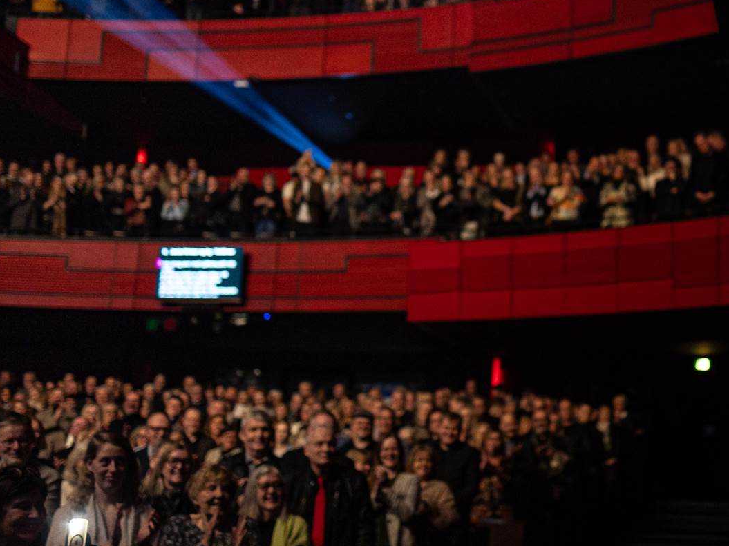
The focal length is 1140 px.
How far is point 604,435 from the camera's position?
37.8 feet

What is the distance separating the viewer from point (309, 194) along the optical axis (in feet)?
56.5

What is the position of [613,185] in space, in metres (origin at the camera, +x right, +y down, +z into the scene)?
(3.17, -1.12, 14.29)

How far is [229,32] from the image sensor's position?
19096 millimetres

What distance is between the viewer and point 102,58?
19.4 metres

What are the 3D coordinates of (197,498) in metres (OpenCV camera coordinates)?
(-0.74, 1.01, 5.19)

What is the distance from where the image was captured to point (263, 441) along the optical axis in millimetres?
6369

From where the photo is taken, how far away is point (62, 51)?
1964 centimetres

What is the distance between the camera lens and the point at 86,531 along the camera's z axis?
12.8ft

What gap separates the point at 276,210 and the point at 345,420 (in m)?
7.25

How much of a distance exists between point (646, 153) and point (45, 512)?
1601 centimetres

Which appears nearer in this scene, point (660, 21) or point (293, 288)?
point (660, 21)

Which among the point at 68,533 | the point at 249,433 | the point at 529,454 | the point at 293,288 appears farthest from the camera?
the point at 293,288

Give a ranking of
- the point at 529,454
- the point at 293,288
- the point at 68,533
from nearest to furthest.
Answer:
the point at 68,533
the point at 529,454
the point at 293,288

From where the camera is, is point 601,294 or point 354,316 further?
point 354,316

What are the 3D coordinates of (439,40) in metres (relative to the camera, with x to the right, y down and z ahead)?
(1.15, -3.58, 17.52)

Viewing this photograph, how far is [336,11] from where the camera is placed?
61.6 feet

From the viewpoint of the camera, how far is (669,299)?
1377cm

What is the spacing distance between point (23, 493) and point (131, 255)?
14098mm

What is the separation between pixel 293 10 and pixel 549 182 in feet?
20.3

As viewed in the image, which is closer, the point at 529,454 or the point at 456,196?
the point at 529,454

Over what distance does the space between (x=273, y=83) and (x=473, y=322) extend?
5.69m

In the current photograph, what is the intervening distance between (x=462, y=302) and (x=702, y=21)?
16.0ft
